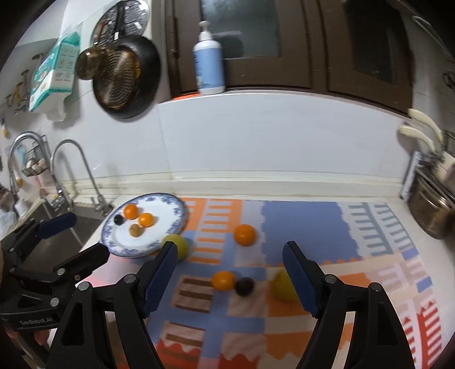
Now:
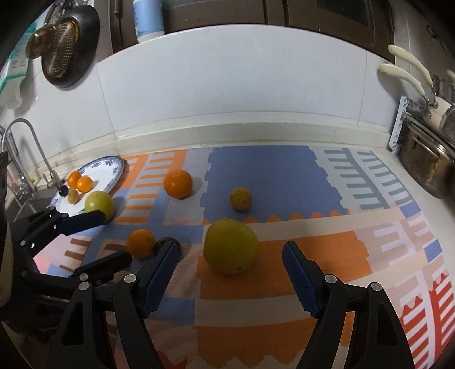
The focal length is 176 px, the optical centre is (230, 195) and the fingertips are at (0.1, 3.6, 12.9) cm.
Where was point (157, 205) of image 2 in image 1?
[226, 250]
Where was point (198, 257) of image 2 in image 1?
[265, 290]
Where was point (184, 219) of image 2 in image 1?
[251, 263]
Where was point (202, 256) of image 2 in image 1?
[268, 289]
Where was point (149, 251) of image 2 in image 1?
[232, 287]
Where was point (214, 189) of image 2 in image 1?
[271, 240]
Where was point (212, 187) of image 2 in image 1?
[269, 238]
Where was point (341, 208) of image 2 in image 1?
[357, 256]
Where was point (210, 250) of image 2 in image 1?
[273, 285]
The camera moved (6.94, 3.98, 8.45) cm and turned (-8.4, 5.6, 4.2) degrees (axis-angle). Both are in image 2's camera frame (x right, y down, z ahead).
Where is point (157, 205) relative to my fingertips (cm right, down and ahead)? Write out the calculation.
Same point in image 1: (226, 250)
Lens distortion: too large to triangulate
Estimated depth ≈ 22.8 cm
Right of the camera ≈ -10.0 cm
Down from the camera ≈ 1.5 cm
Offset = (right, down, depth) - fingertips = (-10.0, 1.5, 22.8) - (0.1, 3.6, 12.9) = (-10.1, -2.1, 9.9) cm
Between the fingers? no
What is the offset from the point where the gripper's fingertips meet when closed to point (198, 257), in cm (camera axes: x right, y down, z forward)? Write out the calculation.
Same point in image 1: (265, 290)
Lens distortion: too large to triangulate
Estimated depth ≈ 16.8 cm
Right of the camera ≈ -3.3 cm
Down from the camera ≈ 6.3 cm
Offset = (right, down, depth) - fingertips = (-3.3, 6.3, 16.8) - (0.1, 3.6, 12.9) = (-3.4, 2.7, 3.9) cm
Between the fingers? no
